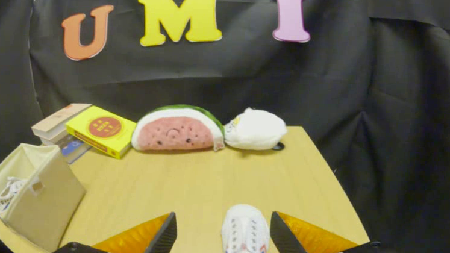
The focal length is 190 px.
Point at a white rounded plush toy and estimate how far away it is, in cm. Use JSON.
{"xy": [255, 129], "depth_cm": 55.4}
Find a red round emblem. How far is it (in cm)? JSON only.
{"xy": [100, 131], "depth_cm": 58.1}
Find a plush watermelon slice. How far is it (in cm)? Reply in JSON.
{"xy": [178, 129], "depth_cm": 56.6}
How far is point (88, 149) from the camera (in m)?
0.597
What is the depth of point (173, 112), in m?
0.566
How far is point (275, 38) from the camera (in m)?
0.700
